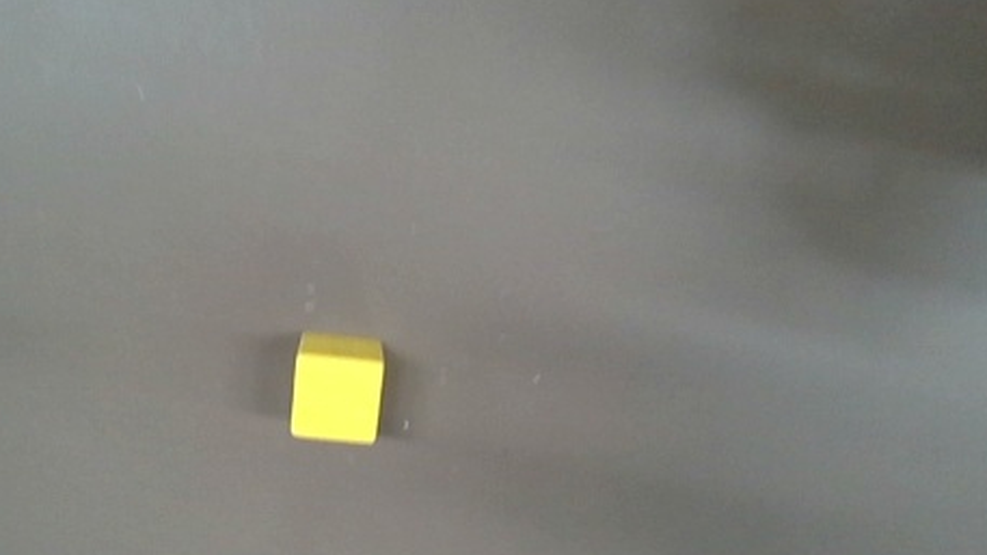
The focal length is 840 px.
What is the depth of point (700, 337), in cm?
51.4
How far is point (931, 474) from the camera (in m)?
0.536
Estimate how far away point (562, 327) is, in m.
0.513
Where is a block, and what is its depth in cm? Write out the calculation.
Pixel: (337, 389)
Opposite edges: (334, 440), (342, 335)
Apparent size = √((342 - 334)² + (440 - 335)²) = 105 px
Real size ≈ 6.4 cm
Distance from the camera = focal length · real size / apparent size = 840 · 6.4 / 105 = 51.2 cm
